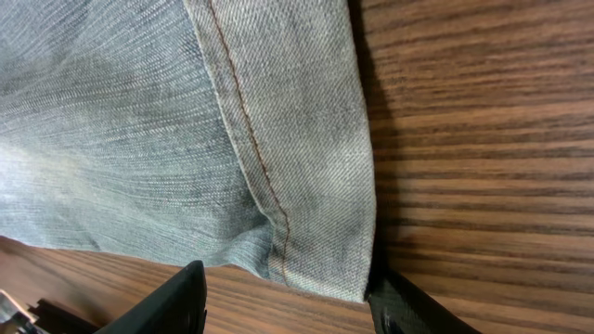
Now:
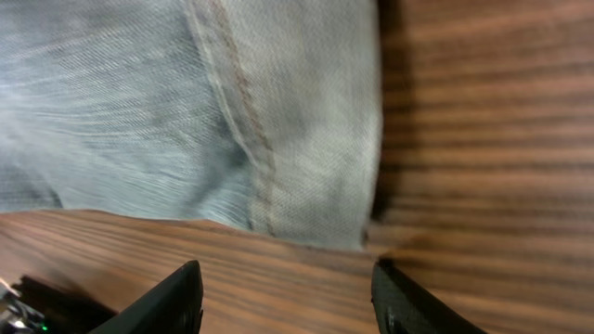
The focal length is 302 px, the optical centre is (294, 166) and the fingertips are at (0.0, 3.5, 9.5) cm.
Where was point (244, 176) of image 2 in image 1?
[264, 232]
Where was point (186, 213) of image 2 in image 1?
[213, 261]
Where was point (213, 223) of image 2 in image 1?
[236, 267]
